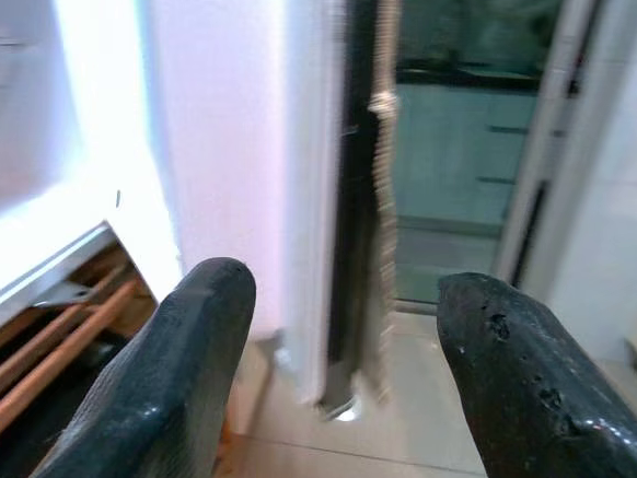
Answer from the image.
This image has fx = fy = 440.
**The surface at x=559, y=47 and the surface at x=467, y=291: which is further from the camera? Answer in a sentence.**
The surface at x=559, y=47 is the farther one.

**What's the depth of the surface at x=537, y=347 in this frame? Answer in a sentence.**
It's about 2.7 in away.

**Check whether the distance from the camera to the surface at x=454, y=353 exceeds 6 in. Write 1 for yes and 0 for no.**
0

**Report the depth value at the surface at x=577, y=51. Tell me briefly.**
41.8 in from the camera.

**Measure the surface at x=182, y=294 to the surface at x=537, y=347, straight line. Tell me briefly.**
2.3 in

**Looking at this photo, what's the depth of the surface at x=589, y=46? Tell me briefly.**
Depth: 41.2 in.

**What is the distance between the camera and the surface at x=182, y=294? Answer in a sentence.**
I'd say 3.0 in.

